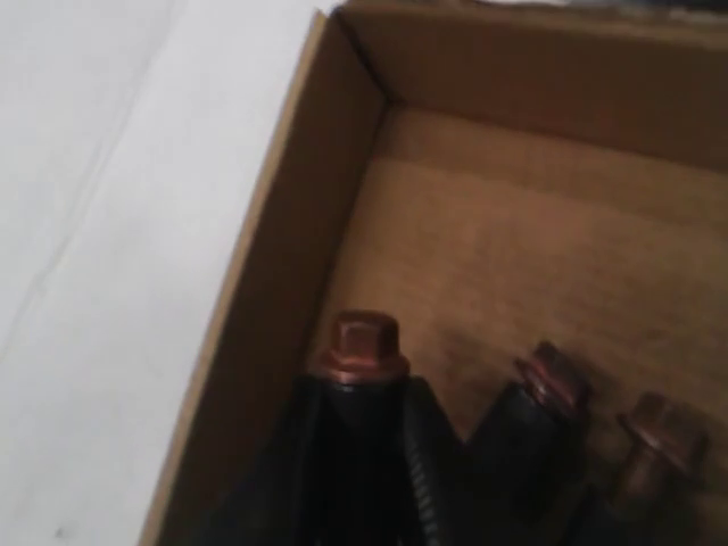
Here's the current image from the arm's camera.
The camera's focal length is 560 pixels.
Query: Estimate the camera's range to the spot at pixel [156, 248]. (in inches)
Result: The camera is separated from the spot at pixel [156, 248] by 8.8 in.
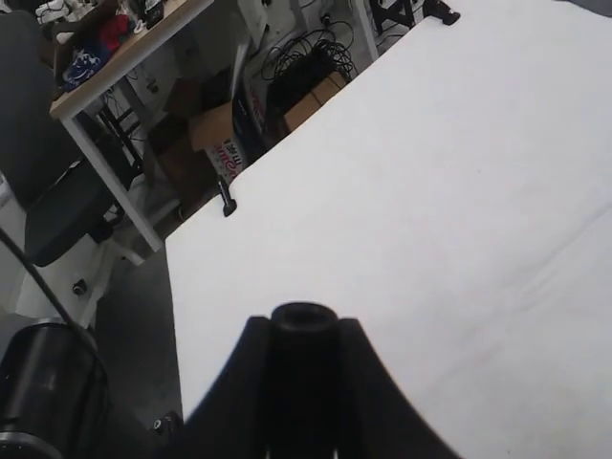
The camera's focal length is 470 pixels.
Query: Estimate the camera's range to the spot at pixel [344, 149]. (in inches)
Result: The camera is separated from the spot at pixel [344, 149] by 20.2 in.
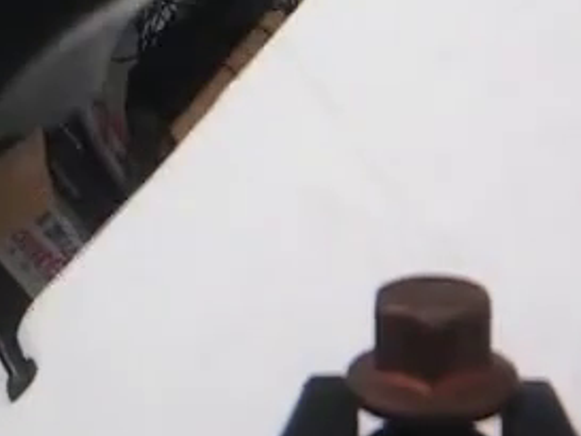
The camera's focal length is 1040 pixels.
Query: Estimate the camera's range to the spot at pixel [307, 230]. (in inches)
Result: The camera is separated from the spot at pixel [307, 230] by 20.6 in.
